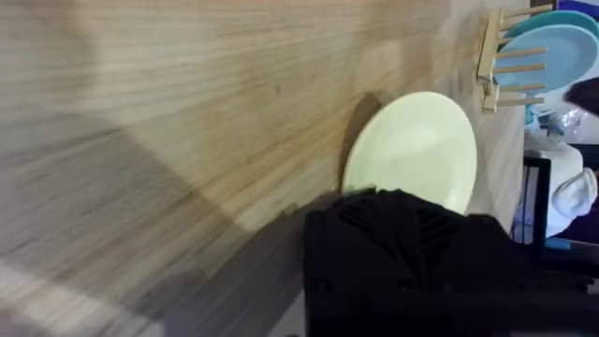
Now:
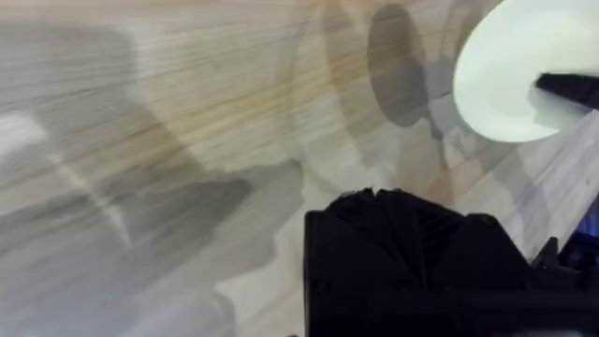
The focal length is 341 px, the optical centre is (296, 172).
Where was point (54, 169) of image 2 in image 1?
[42, 291]
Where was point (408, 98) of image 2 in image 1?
hidden
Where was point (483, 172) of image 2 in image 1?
hidden
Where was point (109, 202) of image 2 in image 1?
[137, 324]
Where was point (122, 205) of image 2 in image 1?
[155, 323]
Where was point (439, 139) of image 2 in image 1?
hidden
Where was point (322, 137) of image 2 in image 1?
hidden
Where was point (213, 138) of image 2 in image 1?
[273, 191]
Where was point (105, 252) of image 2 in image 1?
out of view
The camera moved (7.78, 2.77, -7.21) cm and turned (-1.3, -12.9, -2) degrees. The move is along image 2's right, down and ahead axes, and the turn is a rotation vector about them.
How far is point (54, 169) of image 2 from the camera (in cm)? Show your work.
In image 1: (42, 291)
Lens distortion: small
Without the rotation = (42, 291) rotated by (1.3, 12.9, 2) degrees = (144, 262)
Disparity in y = 262 - 169 = 93 px
Pixels from centre = 262 - 172 = 90 px
Depth = (focal length * move down - pixels from centre * move ahead) / disparity = (341 * 2.77 - 90 * (-7.21)) / 93 = (944.57 - (-648.9)) / 93 = 1593.47 / 93 = 17.1 cm
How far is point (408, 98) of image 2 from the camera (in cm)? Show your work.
In image 1: hidden, so can't triangulate
Estimated depth ~ 34.7 cm
